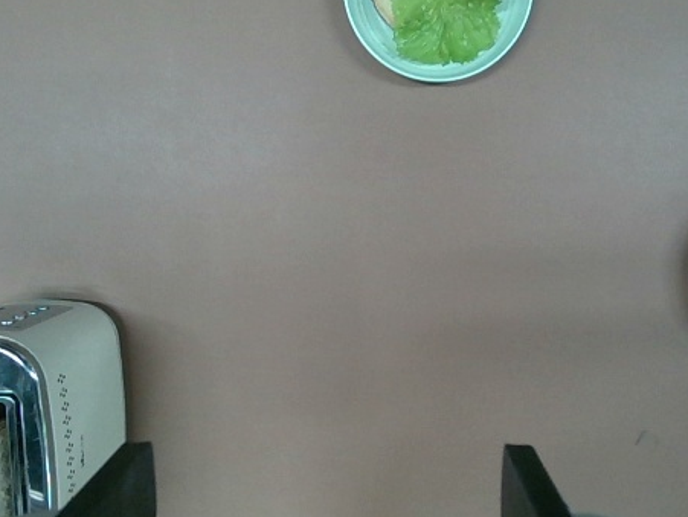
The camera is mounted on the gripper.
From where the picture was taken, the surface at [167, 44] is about 64 centimetres away.
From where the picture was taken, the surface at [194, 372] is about 69 centimetres away.
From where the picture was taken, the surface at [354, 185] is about 66 centimetres away.
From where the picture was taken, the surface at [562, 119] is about 64 centimetres away.
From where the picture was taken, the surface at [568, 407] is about 69 centimetres away.
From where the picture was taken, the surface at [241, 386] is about 69 centimetres away.
